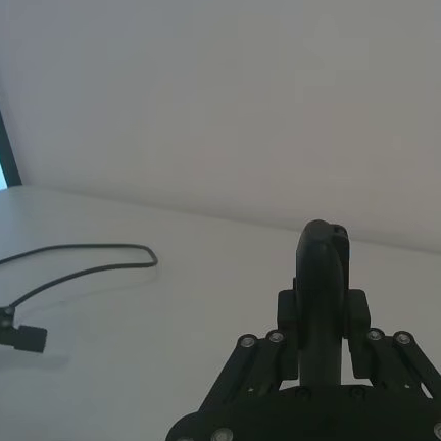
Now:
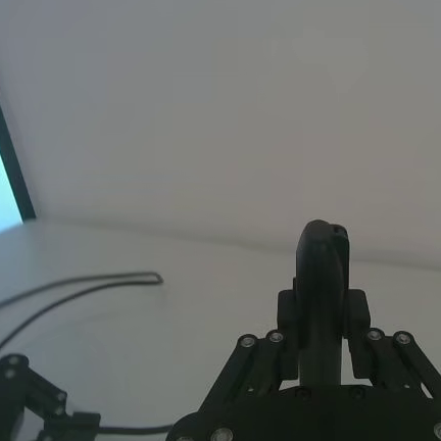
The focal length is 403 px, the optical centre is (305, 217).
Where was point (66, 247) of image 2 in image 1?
[53, 216]
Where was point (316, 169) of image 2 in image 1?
[316, 146]
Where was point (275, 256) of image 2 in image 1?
[269, 234]
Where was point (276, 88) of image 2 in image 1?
[278, 59]
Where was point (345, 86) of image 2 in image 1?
[351, 60]
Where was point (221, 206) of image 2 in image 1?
[215, 181]
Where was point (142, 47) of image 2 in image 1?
[139, 9]
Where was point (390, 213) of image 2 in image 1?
[389, 195]
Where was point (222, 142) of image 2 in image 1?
[219, 113]
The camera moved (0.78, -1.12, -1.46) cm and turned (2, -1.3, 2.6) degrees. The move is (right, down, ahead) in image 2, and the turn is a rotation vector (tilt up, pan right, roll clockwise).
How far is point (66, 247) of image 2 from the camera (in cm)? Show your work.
In image 1: (53, 216)
Lens distortion: small
With the camera's turn undone = (53, 216) rotated by (-2, 1.3, -2.6) degrees = (66, 241)
Disparity in y = 241 − 247 = -6 px, too small to triangulate
Depth ≈ 67.9 cm
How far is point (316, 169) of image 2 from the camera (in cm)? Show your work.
In image 1: (316, 146)
Lens distortion: small
With the camera's turn undone = (316, 146) rotated by (-2, 1.3, -2.6) degrees = (322, 160)
Disparity in y = 160 − 169 = -9 px, too small to triangulate
Depth ≈ 58.0 cm
